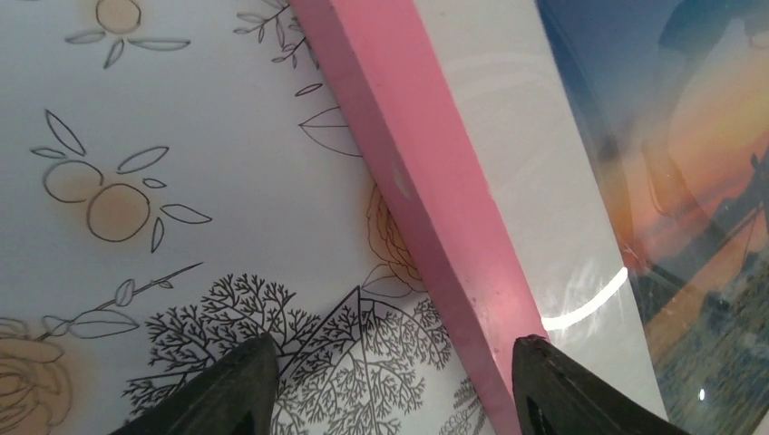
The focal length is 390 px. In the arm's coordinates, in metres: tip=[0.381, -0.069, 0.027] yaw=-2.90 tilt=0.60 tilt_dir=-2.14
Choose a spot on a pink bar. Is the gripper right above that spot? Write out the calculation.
Pink bar: at (366, 35)
Where the gripper would land: (367, 337)
Gap right in the image ~ -0.005 m
Gap up in the image ~ 0.077 m
Image right, in the arm's axes = (cos(yaw), sin(yaw)) = (cos(-2.90), sin(-2.90)) = (-0.971, -0.239)
Image up, in the arm's axes = (-sin(yaw), cos(yaw)) = (0.239, -0.971)
Move = gap right * image right + gap up * image up = -0.005 * (-0.971, -0.239) + 0.077 * (0.239, -0.971) = (0.023, -0.074) m
Target = tip + move = (0.381, -0.069) + (0.023, -0.074) = (0.404, -0.143) m
Length of the move = sqrt(0.023**2 + (-0.074)**2) = 0.077 m
Lined up (within 0.02 m)? 0.077 >= 0.02, so no
